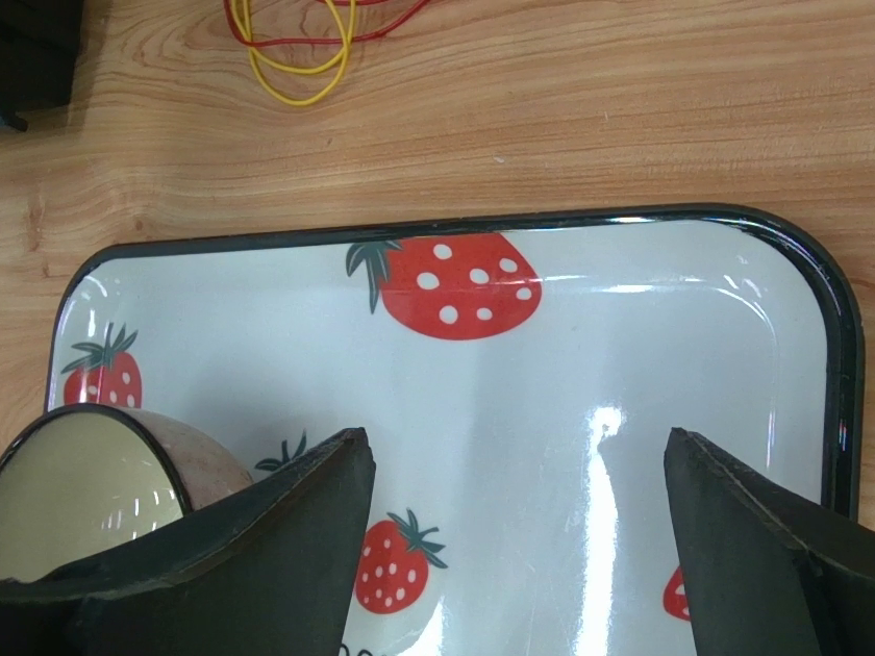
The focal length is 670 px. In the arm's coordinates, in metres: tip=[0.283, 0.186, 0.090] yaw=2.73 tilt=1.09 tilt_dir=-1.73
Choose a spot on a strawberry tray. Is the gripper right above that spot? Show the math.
Strawberry tray: pixel (839, 344)
Going straight down, the gripper lands at: (617, 456)
Gap right in the picture: about 0.066 m
Gap up in the picture: about 0.028 m
Picture right, in the arm's axes = (cos(yaw), sin(yaw)) = (cos(2.73), sin(2.73)) = (-0.916, 0.400)
Picture up, in the arm's axes = (-sin(yaw), cos(yaw)) = (-0.400, -0.916)
Move = gap right * picture right + gap up * picture up = 0.066 * (-0.916, 0.400) + 0.028 * (-0.400, -0.916) = (-0.072, 0.001) m
Goal = tip + move = (0.283, 0.186) + (-0.072, 0.001) = (0.211, 0.187) m
Distance to move = sqrt((-0.072)^2 + 0.001^2) = 0.072 m
Lined up (within 0.02 m)? 0.072 >= 0.02, so no
